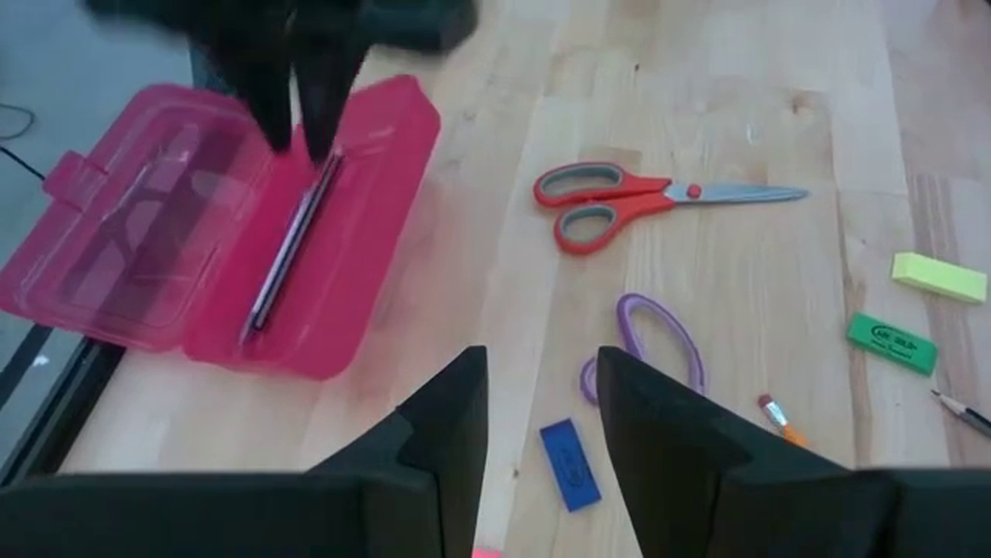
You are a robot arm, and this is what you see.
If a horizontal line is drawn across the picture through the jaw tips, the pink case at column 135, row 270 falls above it.
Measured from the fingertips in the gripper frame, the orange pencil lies 15 cm to the right, 12 cm down and 15 cm forward.
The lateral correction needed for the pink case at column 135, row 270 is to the left.
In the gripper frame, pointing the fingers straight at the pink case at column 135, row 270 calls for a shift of 29 cm to the left and 6 cm down.
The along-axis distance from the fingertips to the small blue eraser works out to 15 cm.
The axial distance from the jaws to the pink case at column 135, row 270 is 26 cm.
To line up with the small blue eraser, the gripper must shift right.
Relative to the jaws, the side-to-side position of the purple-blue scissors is 8 cm to the right.
